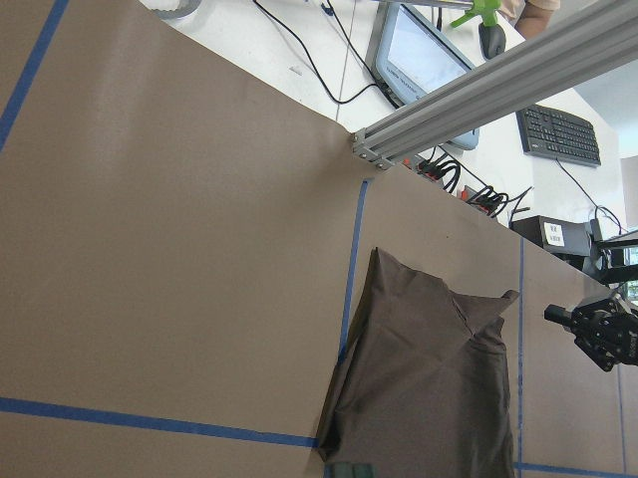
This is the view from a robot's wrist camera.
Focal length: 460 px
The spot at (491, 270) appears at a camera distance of 31.5in.
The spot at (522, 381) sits 31.2in from the camera.
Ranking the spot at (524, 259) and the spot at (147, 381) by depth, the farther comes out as the spot at (524, 259).
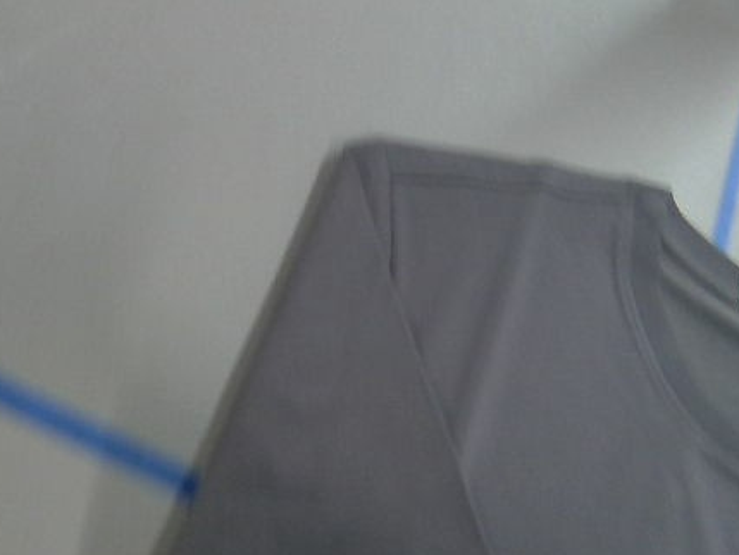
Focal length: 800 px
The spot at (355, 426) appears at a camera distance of 12.2in.
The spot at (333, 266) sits 13.0in from the camera.
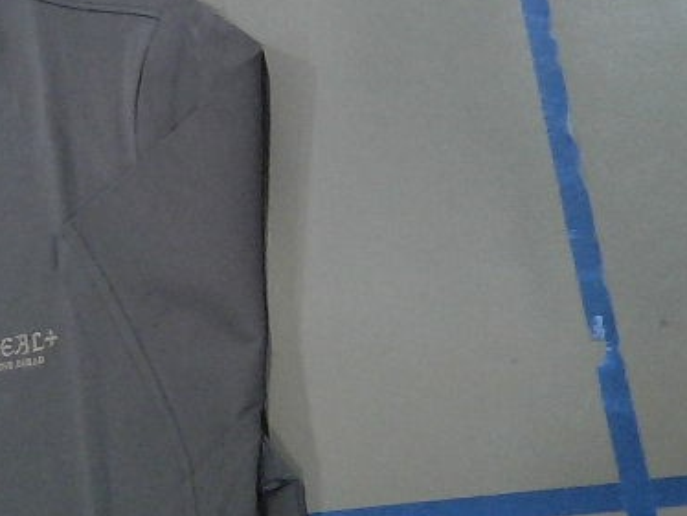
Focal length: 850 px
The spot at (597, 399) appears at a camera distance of 12.3in.
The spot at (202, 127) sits 15.1in from the camera.
